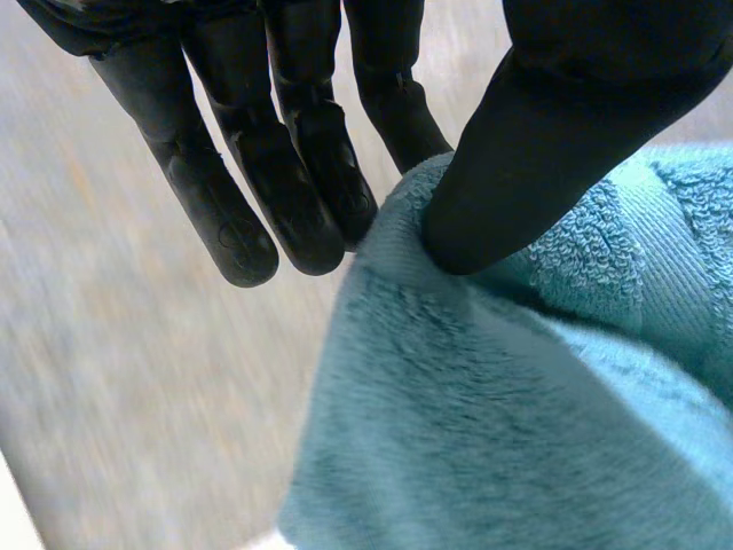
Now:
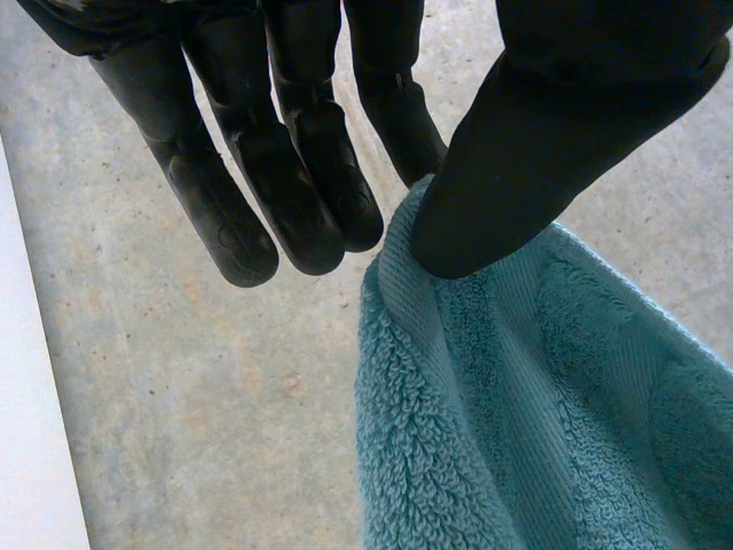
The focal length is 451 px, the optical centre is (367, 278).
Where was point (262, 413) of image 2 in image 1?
[166, 301]
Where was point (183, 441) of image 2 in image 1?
[85, 332]
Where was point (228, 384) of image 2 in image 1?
[128, 275]
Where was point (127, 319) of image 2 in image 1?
[4, 209]
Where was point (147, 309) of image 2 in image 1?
[26, 199]
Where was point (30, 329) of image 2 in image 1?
out of view
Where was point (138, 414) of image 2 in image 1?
[30, 308]
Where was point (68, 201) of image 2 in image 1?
out of view
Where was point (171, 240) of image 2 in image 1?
[46, 121]
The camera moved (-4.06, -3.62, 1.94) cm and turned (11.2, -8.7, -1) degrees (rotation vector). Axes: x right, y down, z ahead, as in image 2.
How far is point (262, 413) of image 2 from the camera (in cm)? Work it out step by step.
Match in image 1: (166, 301)
Lens distortion: small
Without the rotation = (166, 301) rotated by (-11.2, 8.7, 1) degrees = (238, 385)
Disparity in y = 385 - 413 = -28 px
Pixels from centre = 385 - 278 = 107 px
Depth = (focal length * move down - pixels from centre * move ahead) / disparity = (451 * (-3.62) - 107 * 1.94) / (-28) = (-1632.62 - 207.58) / (-28) = -1840.2 / (-28) = 65.7 cm
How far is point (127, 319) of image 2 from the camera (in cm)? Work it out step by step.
Match in image 1: (4, 209)
Lens distortion: small
Without the rotation = (4, 209) rotated by (-11.2, 8.7, 1) degrees = (109, 295)
Disparity in y = 295 - 319 = -24 px
Pixels from centre = 295 - 278 = 17 px
Depth = (focal length * move down - pixels from centre * move ahead) / disparity = (451 * (-3.62) - 17 * 1.94) / (-24) = (-1632.62 - 32.98) / (-24) = -1665.6 / (-24) = 69.4 cm
